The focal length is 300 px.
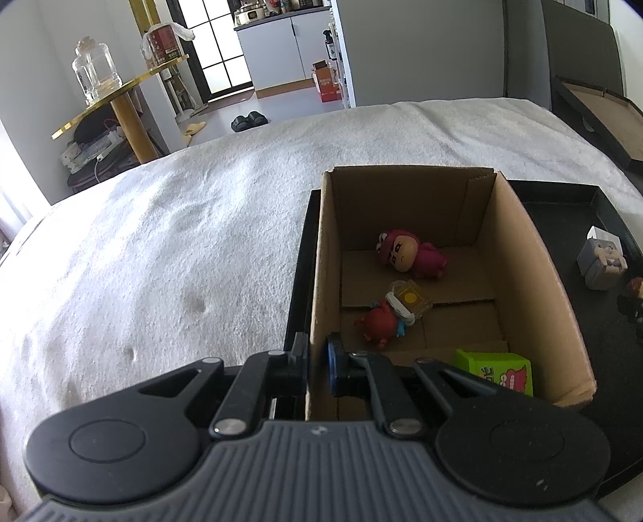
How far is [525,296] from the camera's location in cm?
16.2

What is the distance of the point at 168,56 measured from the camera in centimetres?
67.9

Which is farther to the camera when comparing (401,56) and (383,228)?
(401,56)

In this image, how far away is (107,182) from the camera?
2.141 feet

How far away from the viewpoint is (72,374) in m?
0.252

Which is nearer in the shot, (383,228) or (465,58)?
(383,228)

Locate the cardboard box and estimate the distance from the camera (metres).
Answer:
(519, 257), 0.170 metres

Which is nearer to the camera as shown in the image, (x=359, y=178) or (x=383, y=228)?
(x=359, y=178)

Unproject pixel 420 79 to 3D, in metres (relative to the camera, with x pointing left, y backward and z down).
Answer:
(-0.509, -1.199, -0.918)

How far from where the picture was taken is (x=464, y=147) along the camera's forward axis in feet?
1.317

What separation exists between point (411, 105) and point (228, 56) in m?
2.671

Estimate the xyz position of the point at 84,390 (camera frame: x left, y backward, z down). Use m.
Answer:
(0.262, -0.238, 0.140)

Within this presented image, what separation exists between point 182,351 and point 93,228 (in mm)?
444

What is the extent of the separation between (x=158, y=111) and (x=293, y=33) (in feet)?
4.330

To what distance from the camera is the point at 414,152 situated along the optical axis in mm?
414

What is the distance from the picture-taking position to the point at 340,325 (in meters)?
0.216

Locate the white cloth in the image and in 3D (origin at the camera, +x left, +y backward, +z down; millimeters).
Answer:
(161,241), at (219, -378, -34)

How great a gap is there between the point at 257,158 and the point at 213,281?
0.950 ft

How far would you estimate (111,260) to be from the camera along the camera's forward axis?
1.265ft
